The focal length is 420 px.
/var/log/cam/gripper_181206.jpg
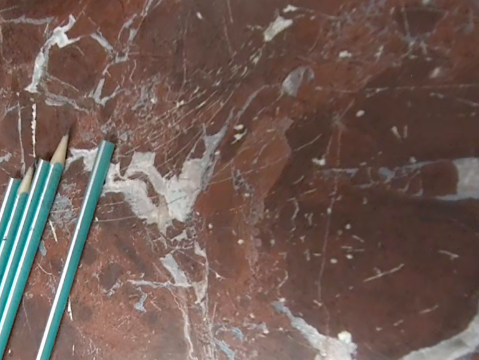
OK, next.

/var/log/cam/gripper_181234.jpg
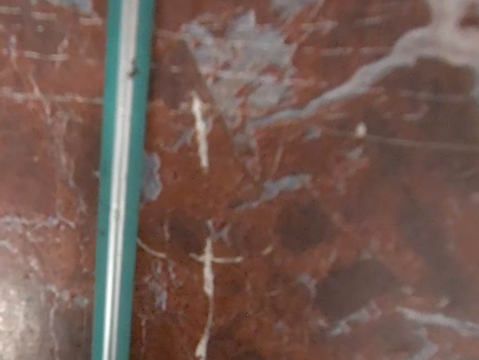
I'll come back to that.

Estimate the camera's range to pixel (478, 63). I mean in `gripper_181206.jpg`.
About 0.178m
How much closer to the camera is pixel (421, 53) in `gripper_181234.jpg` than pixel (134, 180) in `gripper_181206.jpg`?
0.117m
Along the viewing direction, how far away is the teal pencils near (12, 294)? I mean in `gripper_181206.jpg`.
About 0.203m
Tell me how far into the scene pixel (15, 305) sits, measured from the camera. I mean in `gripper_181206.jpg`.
About 0.204m
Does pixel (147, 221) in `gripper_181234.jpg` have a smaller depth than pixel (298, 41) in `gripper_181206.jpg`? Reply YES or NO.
YES
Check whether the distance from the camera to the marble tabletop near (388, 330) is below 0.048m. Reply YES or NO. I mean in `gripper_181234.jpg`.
NO
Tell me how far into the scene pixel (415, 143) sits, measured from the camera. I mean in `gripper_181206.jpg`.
About 0.179m
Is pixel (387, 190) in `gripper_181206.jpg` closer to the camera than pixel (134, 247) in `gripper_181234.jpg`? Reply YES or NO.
NO
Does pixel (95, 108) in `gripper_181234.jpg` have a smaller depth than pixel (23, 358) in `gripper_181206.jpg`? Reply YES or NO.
YES
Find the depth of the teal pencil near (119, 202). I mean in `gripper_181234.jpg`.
About 0.074m
